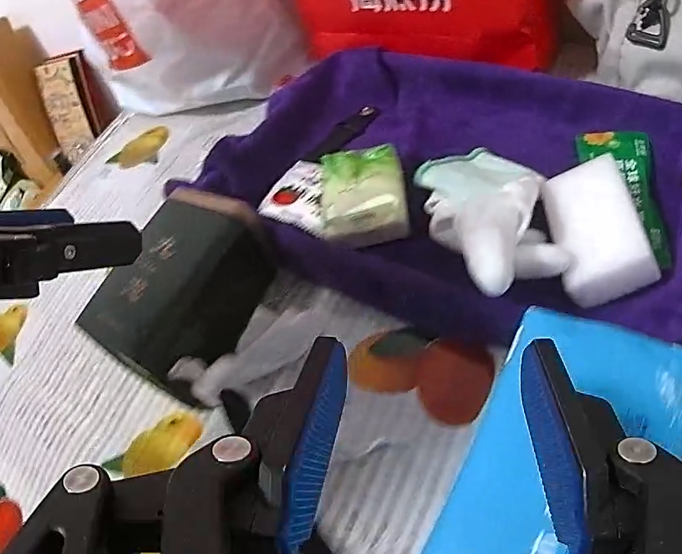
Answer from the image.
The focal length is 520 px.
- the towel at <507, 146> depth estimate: 359 millimetres
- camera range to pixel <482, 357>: 273 millimetres
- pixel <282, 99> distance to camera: 425 millimetres
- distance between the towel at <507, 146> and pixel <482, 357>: 172 millimetres
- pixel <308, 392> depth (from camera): 101 millimetres
